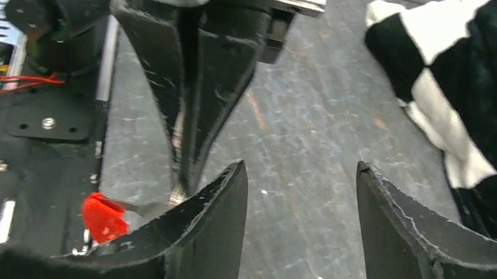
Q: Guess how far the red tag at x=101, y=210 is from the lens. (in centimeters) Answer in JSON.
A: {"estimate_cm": 23.6}
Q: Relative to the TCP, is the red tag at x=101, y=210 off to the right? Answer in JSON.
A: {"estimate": false}
